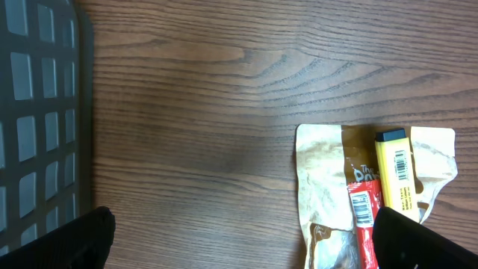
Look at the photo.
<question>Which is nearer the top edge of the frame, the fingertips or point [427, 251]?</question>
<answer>The fingertips.</answer>
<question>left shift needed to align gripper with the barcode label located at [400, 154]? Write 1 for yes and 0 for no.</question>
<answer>0</answer>
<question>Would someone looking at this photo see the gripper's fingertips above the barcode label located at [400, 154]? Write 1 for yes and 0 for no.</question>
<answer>0.</answer>
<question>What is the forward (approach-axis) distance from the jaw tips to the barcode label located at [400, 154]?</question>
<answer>0.105 m.</answer>
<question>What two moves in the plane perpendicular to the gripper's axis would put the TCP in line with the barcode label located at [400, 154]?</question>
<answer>Right by 0.137 m and down by 0.032 m.</answer>
